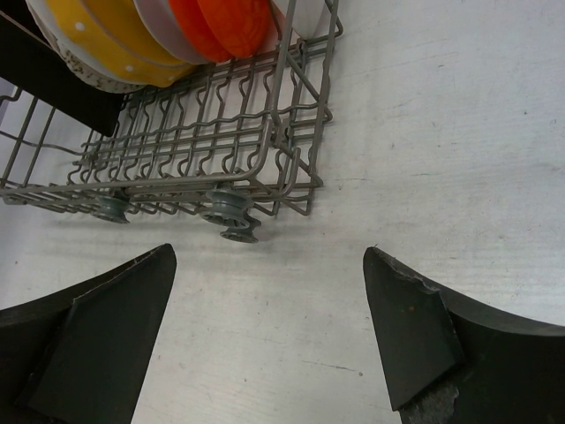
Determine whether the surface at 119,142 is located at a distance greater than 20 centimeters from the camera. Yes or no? yes
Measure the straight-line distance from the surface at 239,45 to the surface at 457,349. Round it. 31 centimeters
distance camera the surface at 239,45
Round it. 31 centimeters
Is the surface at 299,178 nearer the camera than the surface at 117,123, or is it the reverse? the surface at 299,178
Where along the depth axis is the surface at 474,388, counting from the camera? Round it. 7 centimeters
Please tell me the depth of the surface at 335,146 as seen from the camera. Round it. 28 centimeters
